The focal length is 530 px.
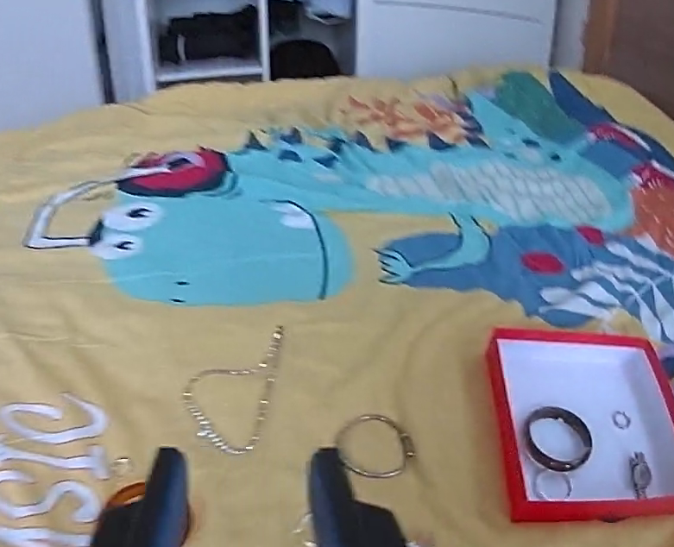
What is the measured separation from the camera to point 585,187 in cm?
90.6

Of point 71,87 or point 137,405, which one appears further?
point 71,87

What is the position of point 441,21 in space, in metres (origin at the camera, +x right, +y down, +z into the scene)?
(0.366, -0.825, 1.582)

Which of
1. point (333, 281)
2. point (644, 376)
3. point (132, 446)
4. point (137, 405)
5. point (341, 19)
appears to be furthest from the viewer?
point (341, 19)

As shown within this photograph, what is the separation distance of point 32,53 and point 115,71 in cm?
35.3

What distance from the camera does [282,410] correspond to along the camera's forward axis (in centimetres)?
48.1

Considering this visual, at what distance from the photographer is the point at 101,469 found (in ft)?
1.328

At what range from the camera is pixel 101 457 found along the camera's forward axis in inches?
16.34

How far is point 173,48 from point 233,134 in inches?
33.69

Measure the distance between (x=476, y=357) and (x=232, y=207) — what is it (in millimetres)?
421

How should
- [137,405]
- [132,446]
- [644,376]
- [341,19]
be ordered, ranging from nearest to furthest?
[132,446] → [137,405] → [644,376] → [341,19]

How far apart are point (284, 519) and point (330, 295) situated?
0.286 meters

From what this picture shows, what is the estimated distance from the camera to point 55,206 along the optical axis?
77.5 cm

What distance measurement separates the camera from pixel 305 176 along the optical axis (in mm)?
863

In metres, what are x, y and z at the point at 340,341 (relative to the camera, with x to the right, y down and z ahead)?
(0.004, 0.071, 0.556)

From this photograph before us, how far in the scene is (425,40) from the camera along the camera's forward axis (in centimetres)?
161.0

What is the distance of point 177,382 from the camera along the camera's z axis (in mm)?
497

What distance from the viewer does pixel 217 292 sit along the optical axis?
0.611m

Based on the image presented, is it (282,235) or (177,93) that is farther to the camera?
(177,93)

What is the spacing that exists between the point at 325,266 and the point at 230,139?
0.437 m

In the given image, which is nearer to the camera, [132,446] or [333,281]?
[132,446]

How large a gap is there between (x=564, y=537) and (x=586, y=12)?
1.754 meters

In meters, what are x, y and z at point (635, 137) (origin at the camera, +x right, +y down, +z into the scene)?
(0.639, -0.295, 0.970)
